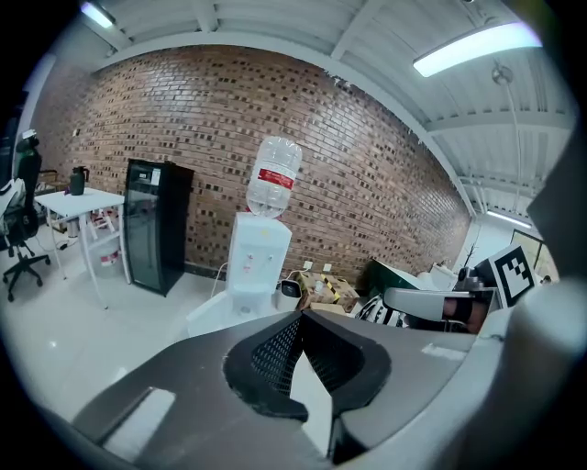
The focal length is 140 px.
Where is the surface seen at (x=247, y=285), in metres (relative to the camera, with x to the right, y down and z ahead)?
(-0.275, 0.288, 0.738)

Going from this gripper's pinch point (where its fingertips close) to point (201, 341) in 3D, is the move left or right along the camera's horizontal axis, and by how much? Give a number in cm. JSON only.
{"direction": "left", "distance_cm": 5.8}

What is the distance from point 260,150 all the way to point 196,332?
970 mm

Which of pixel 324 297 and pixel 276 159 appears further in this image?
pixel 324 297

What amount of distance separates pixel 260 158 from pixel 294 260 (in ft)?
3.302

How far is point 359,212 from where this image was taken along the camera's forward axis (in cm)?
137.0

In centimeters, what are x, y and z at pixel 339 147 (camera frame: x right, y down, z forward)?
(40.6, -81.2, 111.7)

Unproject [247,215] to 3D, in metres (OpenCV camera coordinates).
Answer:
(-0.262, -0.109, 0.722)

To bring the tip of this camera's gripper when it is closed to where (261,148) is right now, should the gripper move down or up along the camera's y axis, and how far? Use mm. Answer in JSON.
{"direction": "up", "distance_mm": 494}

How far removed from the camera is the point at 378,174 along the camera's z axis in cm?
127.7

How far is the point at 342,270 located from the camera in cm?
156.3

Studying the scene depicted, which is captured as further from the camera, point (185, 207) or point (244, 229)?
point (185, 207)

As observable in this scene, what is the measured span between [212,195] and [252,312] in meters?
0.985

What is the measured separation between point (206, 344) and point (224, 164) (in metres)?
1.245

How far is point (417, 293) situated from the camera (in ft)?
0.347

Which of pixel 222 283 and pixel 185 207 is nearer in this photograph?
pixel 185 207

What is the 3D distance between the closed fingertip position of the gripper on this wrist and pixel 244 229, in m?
0.559

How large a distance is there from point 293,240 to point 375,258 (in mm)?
1117

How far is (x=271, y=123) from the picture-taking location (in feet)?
3.108

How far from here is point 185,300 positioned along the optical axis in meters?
0.879

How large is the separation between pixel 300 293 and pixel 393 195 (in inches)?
58.72

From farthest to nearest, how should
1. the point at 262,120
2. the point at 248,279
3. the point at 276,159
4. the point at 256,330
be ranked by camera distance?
1. the point at 262,120
2. the point at 248,279
3. the point at 276,159
4. the point at 256,330

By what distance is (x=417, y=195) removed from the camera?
1.481m

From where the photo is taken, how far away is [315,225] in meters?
1.314

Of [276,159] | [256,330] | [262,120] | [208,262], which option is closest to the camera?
[256,330]

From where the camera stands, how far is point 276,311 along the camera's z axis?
1129 millimetres

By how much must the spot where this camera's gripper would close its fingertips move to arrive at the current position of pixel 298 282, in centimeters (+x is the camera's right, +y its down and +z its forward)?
(2.0, 40.5, 120.2)
